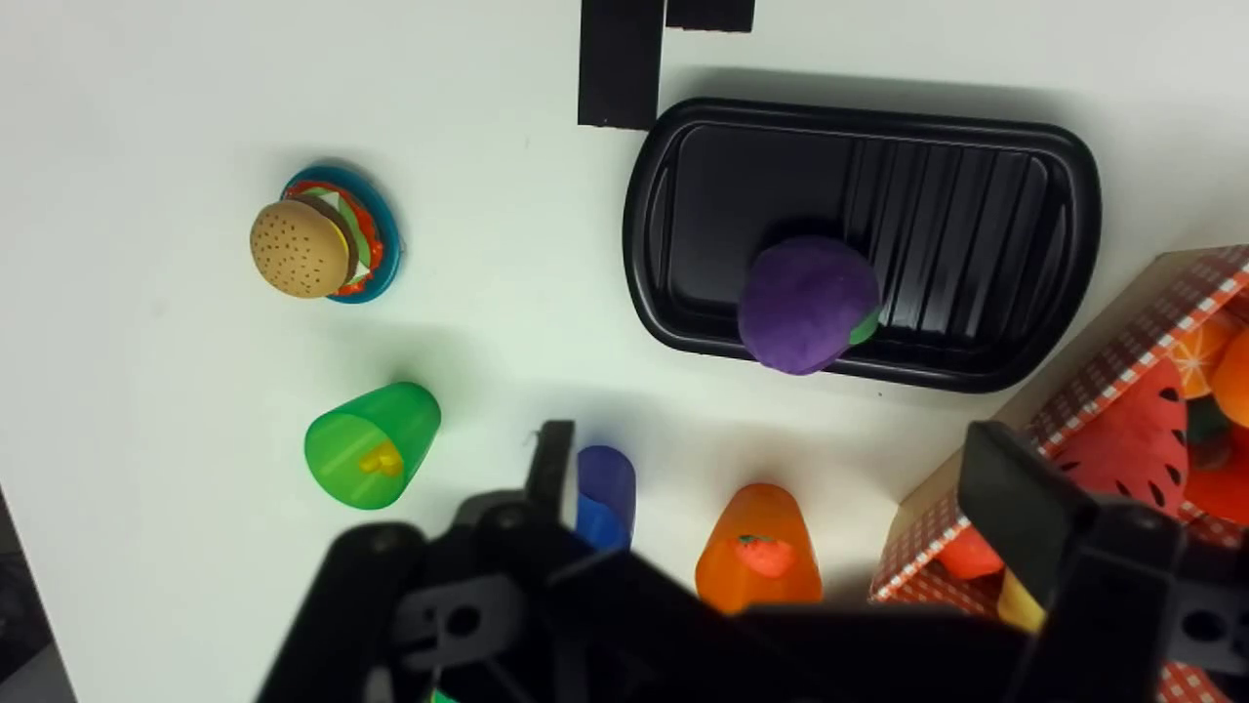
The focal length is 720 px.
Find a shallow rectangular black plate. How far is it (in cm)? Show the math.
Pixel: (761, 176)
Opposite edges: (623, 228), (1094, 266)
Apparent span = √((1094 − 623)² + (266 − 228)²) = 473 px
Physical span ≈ 26.0 cm
Distance from the camera = focal length × physical span / apparent span = 720 × 26.0 / 473 = 39.6 cm
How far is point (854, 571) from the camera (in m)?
0.524
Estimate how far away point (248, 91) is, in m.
0.493
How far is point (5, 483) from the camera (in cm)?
71.5
